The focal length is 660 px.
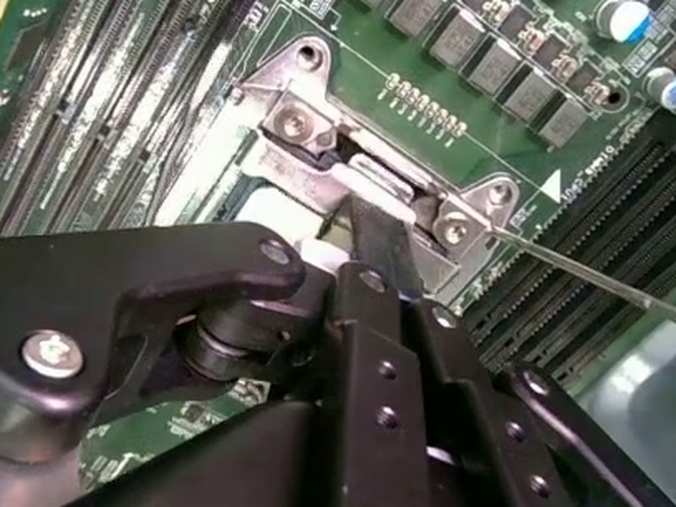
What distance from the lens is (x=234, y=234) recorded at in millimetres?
116

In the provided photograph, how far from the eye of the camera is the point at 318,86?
14.8 cm

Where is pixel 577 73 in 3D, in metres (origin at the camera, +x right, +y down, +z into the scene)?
(0.053, -0.040, 0.150)

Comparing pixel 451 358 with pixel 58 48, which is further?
pixel 58 48

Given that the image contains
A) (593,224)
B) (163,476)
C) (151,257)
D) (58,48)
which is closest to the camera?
(163,476)

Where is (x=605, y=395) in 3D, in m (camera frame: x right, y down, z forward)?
(0.077, 0.041, 0.189)

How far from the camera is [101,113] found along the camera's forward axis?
0.15 meters

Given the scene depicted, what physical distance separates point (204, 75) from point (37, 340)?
90 millimetres

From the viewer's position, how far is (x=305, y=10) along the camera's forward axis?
14.2 cm

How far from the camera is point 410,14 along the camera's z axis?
0.447 feet

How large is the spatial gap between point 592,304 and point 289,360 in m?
0.10

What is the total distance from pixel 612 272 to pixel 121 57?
131 mm

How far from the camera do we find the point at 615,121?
6.12 inches

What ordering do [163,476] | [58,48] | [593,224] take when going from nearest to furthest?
1. [163,476]
2. [58,48]
3. [593,224]

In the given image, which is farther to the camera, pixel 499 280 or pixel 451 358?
pixel 499 280

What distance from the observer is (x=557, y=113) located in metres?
0.15

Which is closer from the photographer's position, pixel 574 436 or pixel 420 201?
pixel 574 436

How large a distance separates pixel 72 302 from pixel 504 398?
6.8cm

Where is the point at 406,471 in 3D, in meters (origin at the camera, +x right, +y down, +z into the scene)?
(0.008, 0.026, 0.077)

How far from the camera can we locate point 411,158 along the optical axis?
0.16 m

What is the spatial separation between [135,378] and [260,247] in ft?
0.11

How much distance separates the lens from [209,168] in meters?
0.16

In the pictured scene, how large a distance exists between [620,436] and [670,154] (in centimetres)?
7.6
